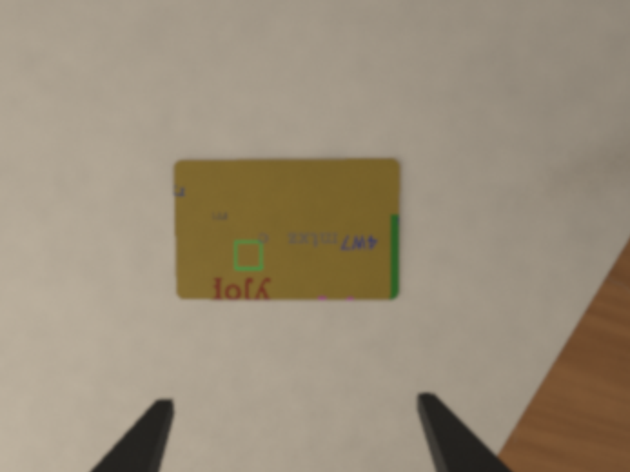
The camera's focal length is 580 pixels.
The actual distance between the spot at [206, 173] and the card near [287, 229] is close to 3.8 centimeters.
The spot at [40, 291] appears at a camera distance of 22.5 centimeters.
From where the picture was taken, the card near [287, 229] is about 22.0 centimeters away.
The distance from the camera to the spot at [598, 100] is 21.5 centimeters.
